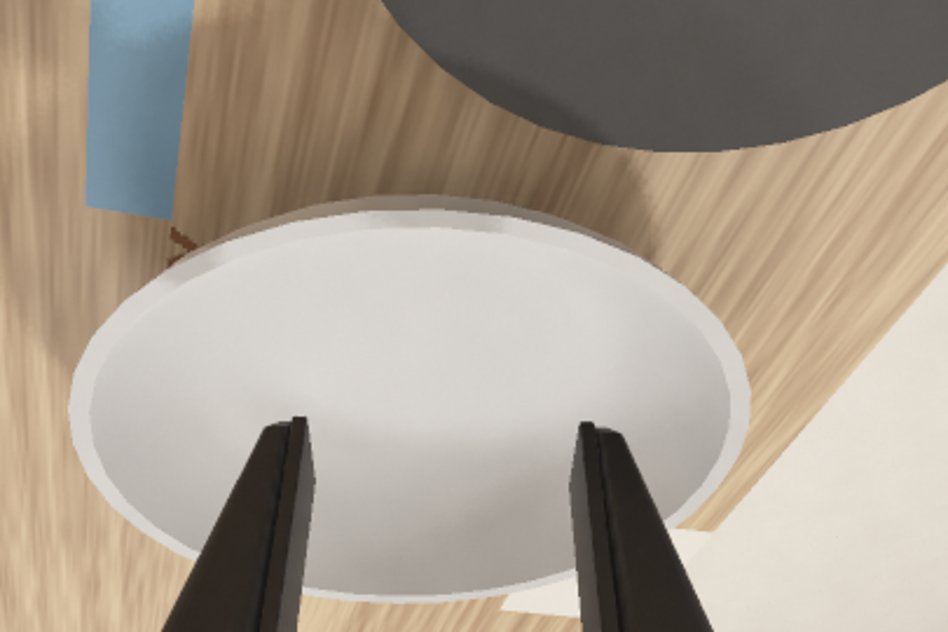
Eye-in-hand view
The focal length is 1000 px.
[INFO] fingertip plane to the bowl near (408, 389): 3.9 centimetres
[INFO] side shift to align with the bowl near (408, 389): Left by 0.7 centimetres
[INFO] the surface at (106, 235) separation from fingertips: 6.6 centimetres
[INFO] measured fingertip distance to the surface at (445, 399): 5.8 centimetres
